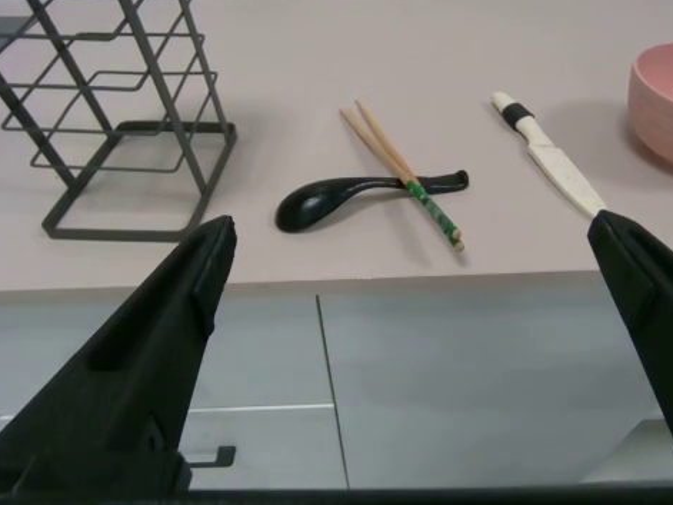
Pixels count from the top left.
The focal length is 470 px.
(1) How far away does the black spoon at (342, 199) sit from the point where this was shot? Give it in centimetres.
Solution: I'd estimate 36.8 centimetres.
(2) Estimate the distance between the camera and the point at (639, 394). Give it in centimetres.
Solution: The point at (639, 394) sits about 49.7 centimetres away.
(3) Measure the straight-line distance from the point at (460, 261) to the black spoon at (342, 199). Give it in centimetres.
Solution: That's roughly 10.3 centimetres.
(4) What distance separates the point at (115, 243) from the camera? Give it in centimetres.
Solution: Somewhere near 37.9 centimetres.
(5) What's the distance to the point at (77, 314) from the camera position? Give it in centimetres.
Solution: The camera is 38.7 centimetres from the point at (77, 314).
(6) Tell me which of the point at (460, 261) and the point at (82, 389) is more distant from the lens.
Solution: The point at (460, 261) is deeper.
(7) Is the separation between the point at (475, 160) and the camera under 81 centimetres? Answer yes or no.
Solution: yes
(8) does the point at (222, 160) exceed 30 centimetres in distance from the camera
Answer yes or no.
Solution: yes
